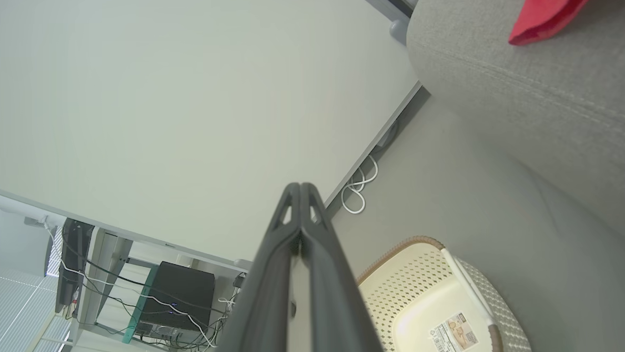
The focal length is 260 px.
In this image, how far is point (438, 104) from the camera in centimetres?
75.3

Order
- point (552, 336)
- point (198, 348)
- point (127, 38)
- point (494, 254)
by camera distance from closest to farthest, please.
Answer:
1. point (552, 336)
2. point (494, 254)
3. point (127, 38)
4. point (198, 348)

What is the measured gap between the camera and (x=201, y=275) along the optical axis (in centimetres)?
214.6

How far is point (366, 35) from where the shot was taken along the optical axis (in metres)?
0.66

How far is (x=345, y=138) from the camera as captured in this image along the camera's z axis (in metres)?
0.80

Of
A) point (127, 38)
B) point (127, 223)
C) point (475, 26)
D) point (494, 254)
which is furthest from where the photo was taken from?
point (127, 223)

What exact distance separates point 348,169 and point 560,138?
2.244ft

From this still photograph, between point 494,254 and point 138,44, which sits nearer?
point 494,254

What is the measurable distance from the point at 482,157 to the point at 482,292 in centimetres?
32.4

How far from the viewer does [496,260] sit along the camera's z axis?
18.66 inches

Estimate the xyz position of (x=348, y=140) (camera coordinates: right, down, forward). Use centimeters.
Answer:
(10.9, -10.9, 80.8)

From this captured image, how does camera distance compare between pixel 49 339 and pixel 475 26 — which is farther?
pixel 49 339

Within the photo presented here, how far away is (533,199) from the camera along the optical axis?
462 millimetres

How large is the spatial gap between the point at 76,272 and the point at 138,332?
2.933 ft

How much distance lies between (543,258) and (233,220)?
2.682 ft

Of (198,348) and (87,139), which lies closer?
(87,139)

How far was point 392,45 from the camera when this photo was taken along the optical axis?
0.68m

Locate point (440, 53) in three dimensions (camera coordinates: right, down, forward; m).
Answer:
(0.151, -0.145, 0.307)

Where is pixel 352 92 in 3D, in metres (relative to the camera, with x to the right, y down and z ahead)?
(0.110, -0.235, 0.729)

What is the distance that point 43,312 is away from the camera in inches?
81.85

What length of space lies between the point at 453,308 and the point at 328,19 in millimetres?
686

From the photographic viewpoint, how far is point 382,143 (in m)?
0.89

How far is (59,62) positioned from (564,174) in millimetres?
924
